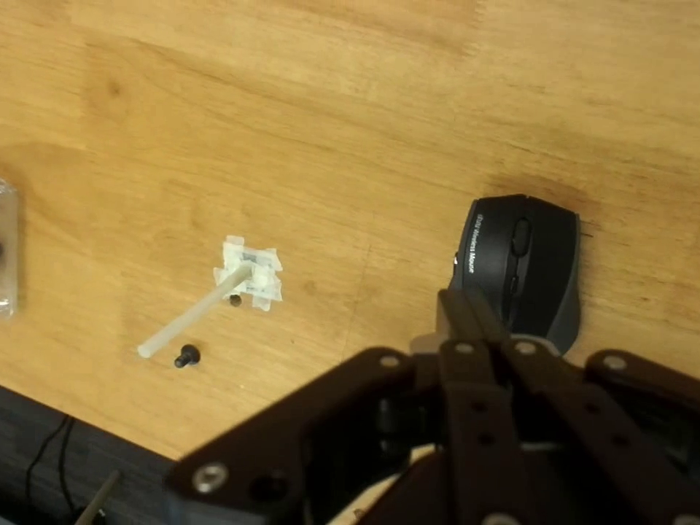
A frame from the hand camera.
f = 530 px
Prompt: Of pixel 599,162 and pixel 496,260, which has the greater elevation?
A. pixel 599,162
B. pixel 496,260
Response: B

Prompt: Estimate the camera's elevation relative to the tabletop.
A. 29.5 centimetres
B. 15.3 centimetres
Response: A

